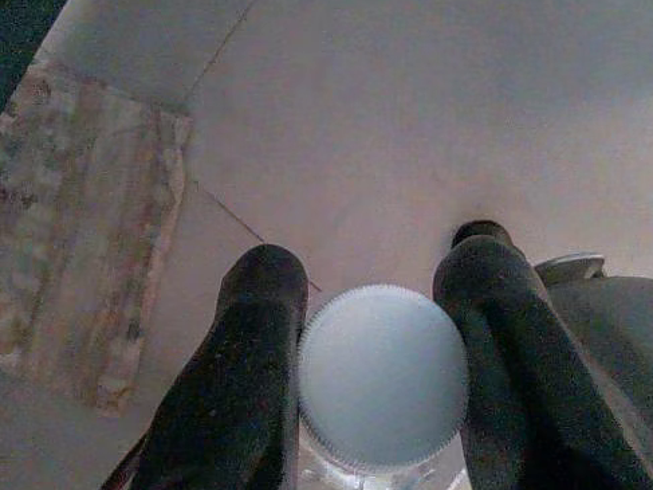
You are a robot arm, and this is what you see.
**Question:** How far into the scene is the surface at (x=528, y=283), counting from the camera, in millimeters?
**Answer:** approximately 83 millimeters

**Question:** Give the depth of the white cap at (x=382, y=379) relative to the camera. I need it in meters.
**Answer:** approximately 0.08 meters

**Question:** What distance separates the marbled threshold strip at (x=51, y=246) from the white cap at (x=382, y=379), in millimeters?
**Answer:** approximately 718 millimeters

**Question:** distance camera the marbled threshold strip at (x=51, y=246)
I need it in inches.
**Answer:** approximately 28 inches

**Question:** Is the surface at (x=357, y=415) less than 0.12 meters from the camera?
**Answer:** yes

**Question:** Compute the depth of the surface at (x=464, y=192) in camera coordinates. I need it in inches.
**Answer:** approximately 23 inches

